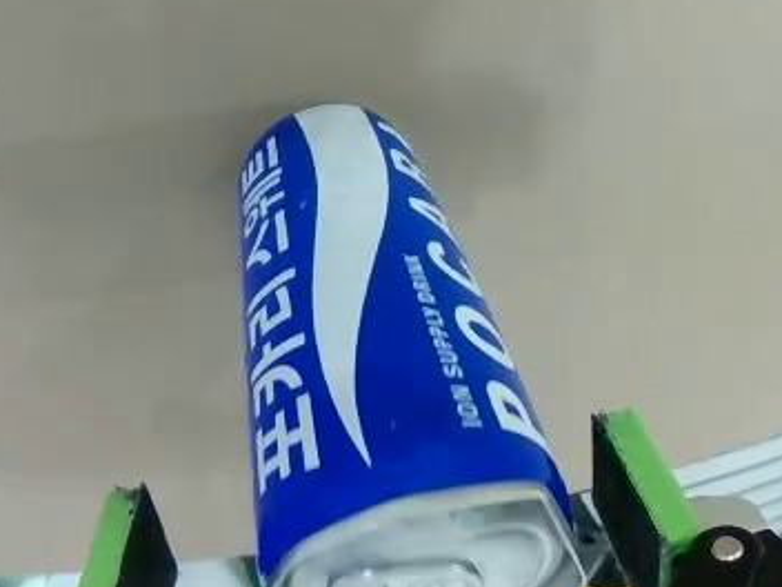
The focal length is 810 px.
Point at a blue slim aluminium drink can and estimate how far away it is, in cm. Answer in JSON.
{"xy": [409, 485], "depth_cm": 10.7}
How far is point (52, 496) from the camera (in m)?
0.27
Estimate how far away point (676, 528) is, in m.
0.10
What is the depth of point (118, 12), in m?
0.20
